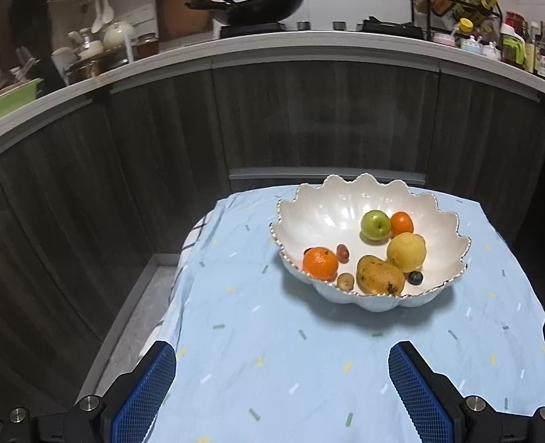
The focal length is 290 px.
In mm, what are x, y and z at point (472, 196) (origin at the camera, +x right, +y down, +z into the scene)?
(626, -104, 757)

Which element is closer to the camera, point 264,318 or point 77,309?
point 264,318

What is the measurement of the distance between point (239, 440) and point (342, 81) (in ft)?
2.462

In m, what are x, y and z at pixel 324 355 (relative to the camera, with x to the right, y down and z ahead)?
(0.058, 0.148, 0.293)

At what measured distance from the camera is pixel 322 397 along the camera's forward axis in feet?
0.821

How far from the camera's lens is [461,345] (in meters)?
0.273

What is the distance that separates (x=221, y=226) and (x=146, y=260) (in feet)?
2.265

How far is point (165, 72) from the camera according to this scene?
2.290ft

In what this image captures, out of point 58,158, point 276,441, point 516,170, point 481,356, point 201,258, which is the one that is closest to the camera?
point 276,441

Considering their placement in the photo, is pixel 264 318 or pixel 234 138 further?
pixel 234 138

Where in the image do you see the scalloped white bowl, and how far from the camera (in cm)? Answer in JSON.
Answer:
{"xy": [332, 208], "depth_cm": 48.7}

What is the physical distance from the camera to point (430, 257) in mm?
391

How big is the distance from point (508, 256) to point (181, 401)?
53.7cm

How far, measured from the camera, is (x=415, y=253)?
0.355 meters

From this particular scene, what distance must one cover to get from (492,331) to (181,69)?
2.874 ft

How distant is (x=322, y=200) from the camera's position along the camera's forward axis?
1.592 feet

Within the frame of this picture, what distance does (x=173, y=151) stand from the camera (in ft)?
2.764

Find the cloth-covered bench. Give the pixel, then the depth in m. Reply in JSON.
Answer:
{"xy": [285, 391], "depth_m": 0.259}

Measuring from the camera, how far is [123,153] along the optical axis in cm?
86.1
